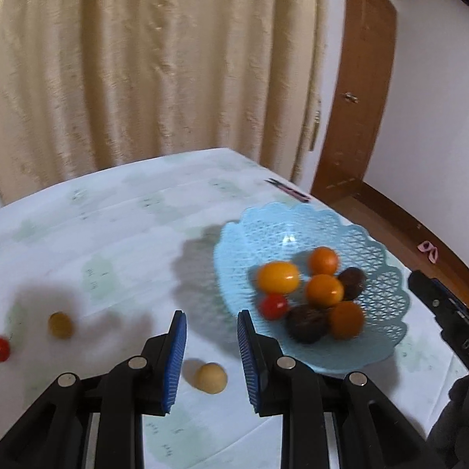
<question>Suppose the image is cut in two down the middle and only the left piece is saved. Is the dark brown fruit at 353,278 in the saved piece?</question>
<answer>no</answer>
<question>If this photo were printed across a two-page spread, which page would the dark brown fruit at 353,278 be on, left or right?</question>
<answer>right</answer>
